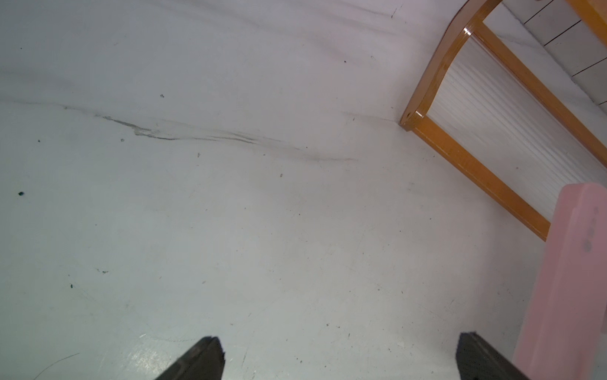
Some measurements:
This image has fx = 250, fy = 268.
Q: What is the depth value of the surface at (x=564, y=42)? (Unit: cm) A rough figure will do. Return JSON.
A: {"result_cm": 35}
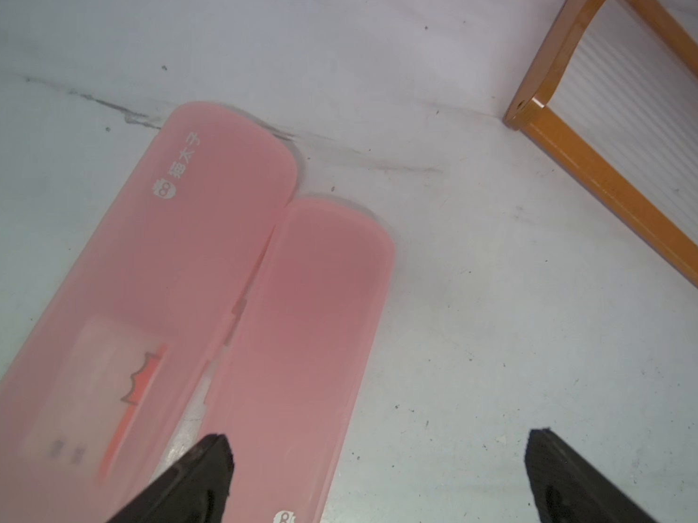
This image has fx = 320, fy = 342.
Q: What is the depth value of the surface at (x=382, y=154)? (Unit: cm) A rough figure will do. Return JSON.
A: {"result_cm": 22}
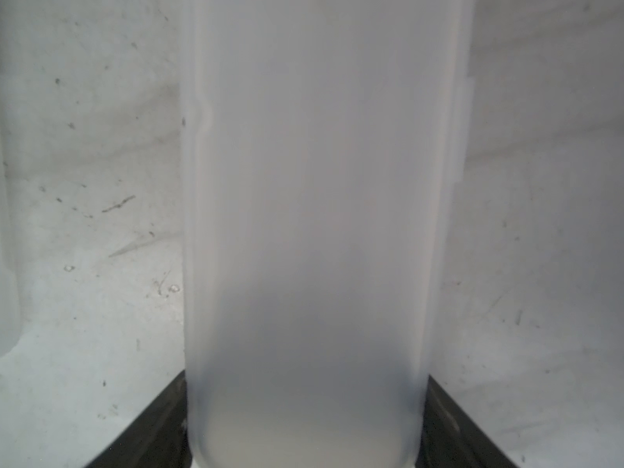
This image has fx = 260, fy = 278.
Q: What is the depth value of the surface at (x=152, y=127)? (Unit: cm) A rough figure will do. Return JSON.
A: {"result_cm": 9}
